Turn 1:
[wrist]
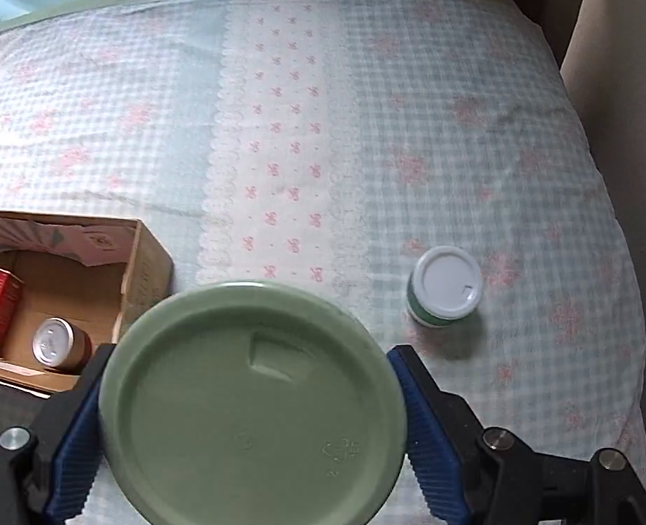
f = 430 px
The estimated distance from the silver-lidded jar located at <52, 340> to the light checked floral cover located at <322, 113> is 0.409 m.
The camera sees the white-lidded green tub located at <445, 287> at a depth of 0.383 m.
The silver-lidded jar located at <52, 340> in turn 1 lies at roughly 0.371 m from the camera.
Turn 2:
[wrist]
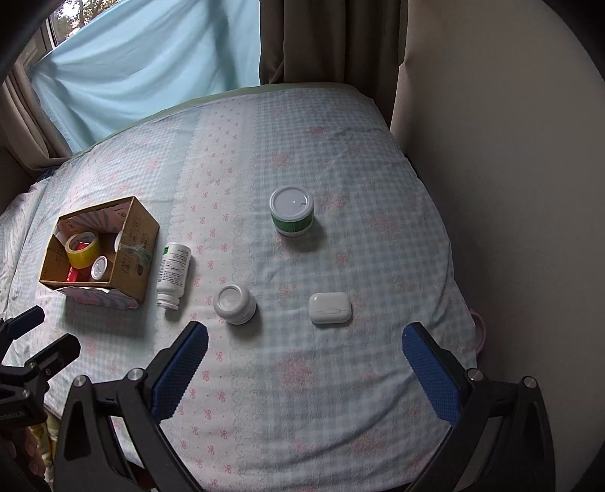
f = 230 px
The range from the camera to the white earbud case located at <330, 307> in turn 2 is 0.313 m.
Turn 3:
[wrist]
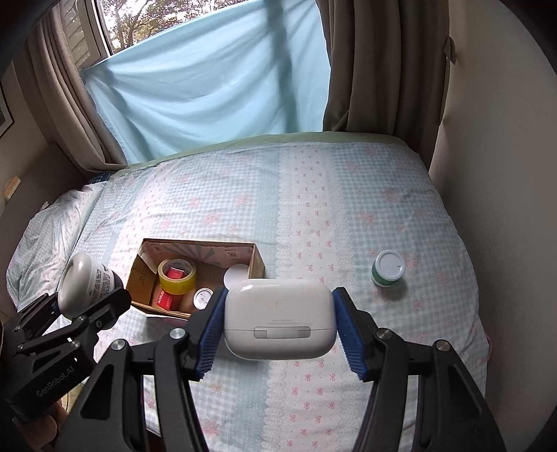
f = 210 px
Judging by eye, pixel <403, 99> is 0.603 m from the camera.
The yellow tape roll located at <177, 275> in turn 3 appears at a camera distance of 0.474 m.
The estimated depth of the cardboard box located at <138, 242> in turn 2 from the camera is 0.337 m.
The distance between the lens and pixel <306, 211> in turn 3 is 0.565 m.
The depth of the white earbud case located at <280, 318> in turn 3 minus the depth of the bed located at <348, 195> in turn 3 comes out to -0.474 m.
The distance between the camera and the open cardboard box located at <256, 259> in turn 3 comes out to 0.425 m.
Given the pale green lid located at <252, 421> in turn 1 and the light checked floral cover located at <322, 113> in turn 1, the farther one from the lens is the light checked floral cover.
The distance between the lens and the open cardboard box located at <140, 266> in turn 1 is 0.354 m.
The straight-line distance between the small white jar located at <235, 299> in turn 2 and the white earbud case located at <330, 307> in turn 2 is 0.130 m.
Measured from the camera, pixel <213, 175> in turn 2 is 0.449 m away.
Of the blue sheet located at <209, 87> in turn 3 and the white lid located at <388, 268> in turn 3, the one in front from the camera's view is the white lid.
